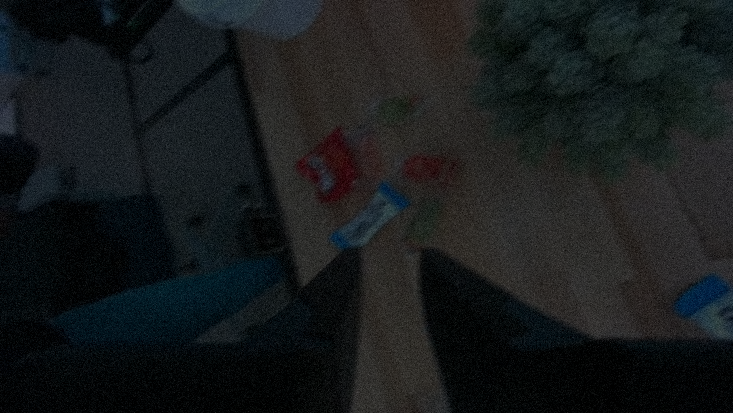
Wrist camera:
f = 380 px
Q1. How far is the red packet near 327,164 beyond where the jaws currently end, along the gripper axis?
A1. 30 cm along the approach axis.

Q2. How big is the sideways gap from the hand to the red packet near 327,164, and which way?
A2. 5 cm to the left, approximately.

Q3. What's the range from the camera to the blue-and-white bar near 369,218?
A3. 38 cm or so.

